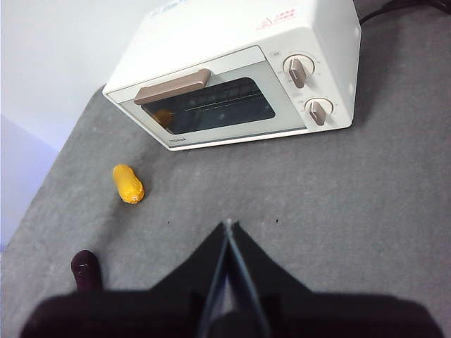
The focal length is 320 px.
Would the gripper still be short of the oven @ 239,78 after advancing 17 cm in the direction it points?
Yep

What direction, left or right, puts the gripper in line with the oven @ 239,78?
For the oven @ 239,78, it's right.

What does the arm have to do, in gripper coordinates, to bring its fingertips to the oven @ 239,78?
Move the gripper 1.2 cm right, 3.1 cm up and 32.4 cm forward.

